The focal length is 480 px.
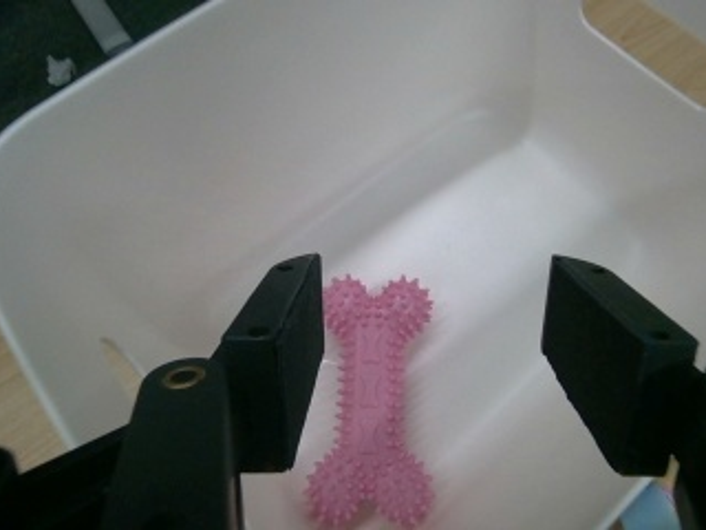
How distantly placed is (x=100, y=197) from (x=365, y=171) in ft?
0.485

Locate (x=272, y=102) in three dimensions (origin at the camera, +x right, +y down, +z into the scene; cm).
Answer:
(-3.4, -6.9, 20.6)

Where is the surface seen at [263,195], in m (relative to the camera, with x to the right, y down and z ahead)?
(-0.045, -0.035, 0.247)

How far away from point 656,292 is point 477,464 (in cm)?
13.2

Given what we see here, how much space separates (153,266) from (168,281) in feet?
0.052

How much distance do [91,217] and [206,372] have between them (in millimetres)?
133

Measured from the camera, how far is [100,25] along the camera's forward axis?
3.937 ft

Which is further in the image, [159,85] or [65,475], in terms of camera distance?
[159,85]

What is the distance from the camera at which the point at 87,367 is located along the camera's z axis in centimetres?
14.0

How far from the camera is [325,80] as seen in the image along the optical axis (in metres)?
0.217

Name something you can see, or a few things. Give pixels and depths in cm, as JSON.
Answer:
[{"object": "pink spiked bone toy", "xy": [367, 409], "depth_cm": 22.1}]

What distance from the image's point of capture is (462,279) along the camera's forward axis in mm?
268

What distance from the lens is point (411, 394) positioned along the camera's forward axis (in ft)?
0.811

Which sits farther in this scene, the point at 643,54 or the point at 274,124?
the point at 643,54

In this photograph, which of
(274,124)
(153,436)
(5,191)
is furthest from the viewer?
(274,124)

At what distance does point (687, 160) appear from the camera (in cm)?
22.0

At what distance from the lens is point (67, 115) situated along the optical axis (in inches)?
6.05

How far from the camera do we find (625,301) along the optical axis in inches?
3.08
